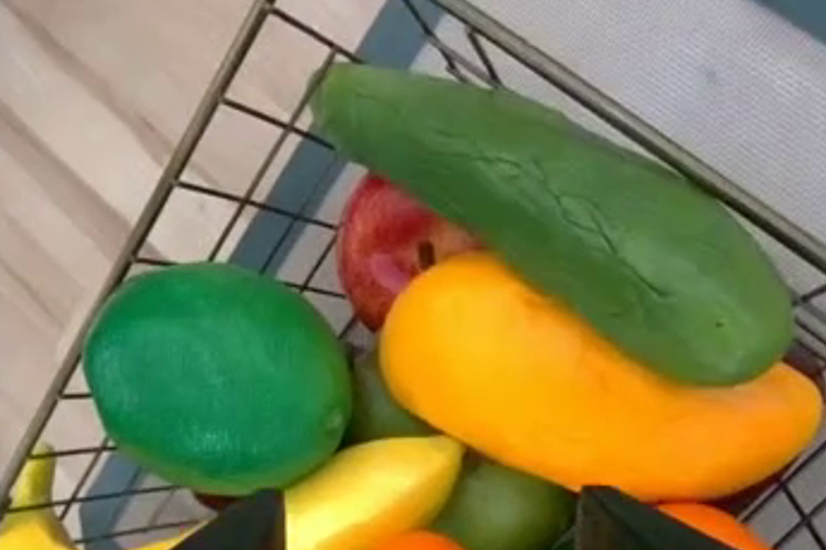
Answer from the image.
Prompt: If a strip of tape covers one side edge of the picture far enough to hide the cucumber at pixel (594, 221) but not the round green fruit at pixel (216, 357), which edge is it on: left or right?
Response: right

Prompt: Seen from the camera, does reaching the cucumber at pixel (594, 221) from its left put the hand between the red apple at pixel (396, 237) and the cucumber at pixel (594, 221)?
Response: yes

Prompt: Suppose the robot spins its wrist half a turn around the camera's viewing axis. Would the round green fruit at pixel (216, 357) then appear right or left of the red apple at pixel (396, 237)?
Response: right

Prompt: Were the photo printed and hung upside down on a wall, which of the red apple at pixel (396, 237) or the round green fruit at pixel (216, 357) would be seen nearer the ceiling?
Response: the round green fruit

